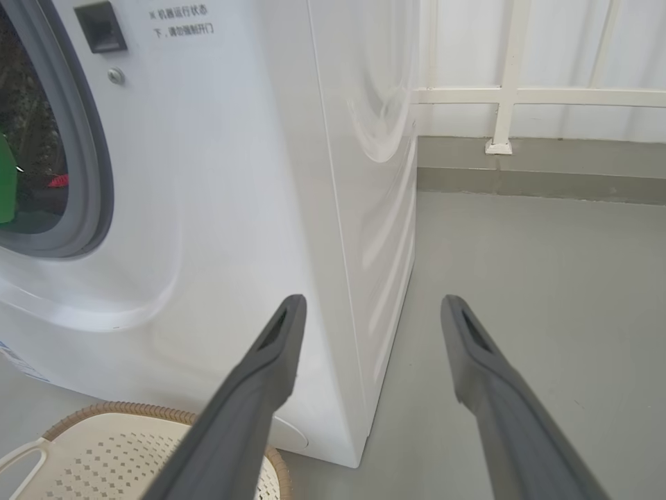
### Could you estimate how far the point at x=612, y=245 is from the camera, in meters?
From the viewpoint of this photo, the point at x=612, y=245 is 0.725 meters away.

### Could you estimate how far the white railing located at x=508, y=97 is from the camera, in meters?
From the viewpoint of this photo, the white railing located at x=508, y=97 is 0.955 meters away.

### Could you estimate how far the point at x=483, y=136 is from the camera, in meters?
From the viewpoint of this photo, the point at x=483, y=136 is 1.121 meters away.

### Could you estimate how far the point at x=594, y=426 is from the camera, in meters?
From the viewpoint of this photo, the point at x=594, y=426 is 0.415 meters away.

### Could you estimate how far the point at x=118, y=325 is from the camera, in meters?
From the viewpoint of this photo, the point at x=118, y=325 is 0.349 meters away.

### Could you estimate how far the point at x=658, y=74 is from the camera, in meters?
From the viewpoint of this photo, the point at x=658, y=74 is 0.875 meters away.

